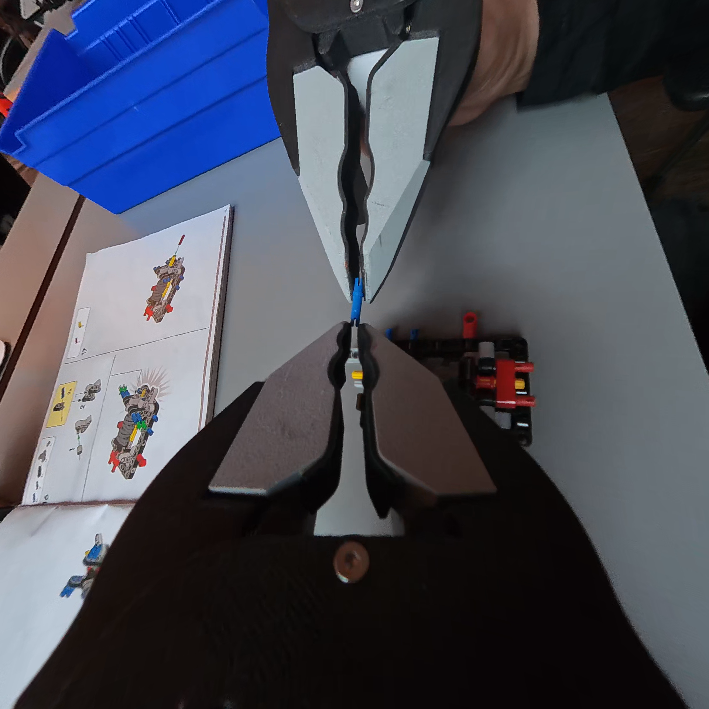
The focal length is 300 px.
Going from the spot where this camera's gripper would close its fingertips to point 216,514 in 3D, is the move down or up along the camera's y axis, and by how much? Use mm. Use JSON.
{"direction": "down", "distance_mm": 47}

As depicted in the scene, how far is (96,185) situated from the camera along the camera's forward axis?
32.6 centimetres

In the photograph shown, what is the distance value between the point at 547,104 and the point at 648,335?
0.177 metres

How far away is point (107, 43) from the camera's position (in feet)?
1.182

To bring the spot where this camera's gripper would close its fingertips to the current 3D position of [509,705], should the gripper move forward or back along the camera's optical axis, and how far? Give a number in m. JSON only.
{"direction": "back", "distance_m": 0.115}

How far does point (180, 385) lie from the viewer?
23.7 cm

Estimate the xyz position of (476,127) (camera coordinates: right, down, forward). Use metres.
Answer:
(0.093, -0.171, 0.225)

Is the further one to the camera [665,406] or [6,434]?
[6,434]

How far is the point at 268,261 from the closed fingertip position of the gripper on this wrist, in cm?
14.2

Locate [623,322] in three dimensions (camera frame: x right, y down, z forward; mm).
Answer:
(139, -17, 154)

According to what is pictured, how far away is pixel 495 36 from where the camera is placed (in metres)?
0.147

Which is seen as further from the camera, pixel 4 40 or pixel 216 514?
pixel 4 40

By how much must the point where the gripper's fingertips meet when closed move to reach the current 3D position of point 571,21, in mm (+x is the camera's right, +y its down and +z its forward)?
(122, -172, 15)

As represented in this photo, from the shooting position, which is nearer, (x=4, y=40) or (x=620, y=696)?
(x=620, y=696)

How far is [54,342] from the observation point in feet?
1.062

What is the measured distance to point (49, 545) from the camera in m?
0.219

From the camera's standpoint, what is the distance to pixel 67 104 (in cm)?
25.2

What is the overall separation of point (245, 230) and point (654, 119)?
1257mm

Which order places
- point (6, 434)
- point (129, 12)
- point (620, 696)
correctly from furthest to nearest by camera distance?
point (129, 12) > point (6, 434) > point (620, 696)

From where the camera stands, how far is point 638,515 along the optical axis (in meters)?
0.129

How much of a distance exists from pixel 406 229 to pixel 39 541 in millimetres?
335

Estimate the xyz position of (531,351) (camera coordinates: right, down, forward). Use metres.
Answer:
(0.097, -0.002, 0.164)

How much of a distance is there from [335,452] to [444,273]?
0.519 ft

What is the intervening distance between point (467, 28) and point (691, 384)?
177 millimetres

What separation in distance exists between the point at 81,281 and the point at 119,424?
195mm

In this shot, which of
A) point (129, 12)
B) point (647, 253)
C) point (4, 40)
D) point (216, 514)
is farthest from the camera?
point (4, 40)

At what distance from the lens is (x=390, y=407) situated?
3.40 inches
